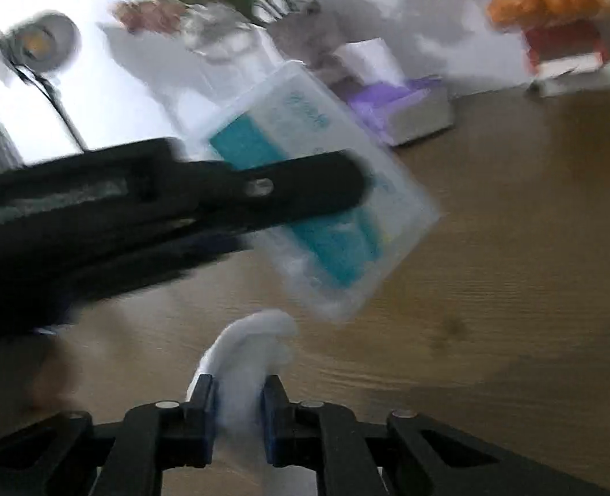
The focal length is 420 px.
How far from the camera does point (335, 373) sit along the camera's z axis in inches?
9.24

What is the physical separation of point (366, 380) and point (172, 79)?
1.070 meters

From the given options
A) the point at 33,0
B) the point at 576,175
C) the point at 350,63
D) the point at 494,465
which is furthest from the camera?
the point at 33,0

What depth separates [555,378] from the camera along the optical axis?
162 mm

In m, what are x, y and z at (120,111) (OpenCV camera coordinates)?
(-0.596, -0.465, 1.278)

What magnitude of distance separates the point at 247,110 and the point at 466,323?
162mm

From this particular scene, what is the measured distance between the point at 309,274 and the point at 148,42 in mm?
1138

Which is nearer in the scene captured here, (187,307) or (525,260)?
(525,260)

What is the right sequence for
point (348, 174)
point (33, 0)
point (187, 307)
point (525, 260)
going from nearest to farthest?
point (348, 174), point (525, 260), point (187, 307), point (33, 0)

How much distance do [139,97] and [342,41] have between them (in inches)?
29.85

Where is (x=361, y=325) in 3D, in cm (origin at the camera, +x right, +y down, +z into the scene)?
(3.6, 4.8, 26.3)

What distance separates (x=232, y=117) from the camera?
0.136 m

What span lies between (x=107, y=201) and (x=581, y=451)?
0.178 m

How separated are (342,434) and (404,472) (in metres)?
0.015

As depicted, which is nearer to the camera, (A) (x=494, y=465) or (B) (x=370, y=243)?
(A) (x=494, y=465)

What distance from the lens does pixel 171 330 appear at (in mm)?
375

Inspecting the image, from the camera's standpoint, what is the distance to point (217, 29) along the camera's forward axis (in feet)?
1.825

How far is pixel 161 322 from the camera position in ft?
1.314

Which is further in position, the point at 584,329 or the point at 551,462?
the point at 584,329

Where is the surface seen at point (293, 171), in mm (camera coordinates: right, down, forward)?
(-3, -21, 117)

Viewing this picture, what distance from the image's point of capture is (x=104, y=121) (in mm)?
1361

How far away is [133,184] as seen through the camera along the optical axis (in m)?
0.081

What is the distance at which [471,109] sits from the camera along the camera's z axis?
56.4 centimetres
